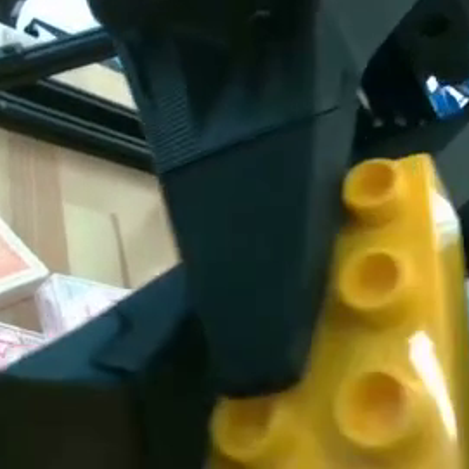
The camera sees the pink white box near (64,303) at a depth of 29.1 centimetres.
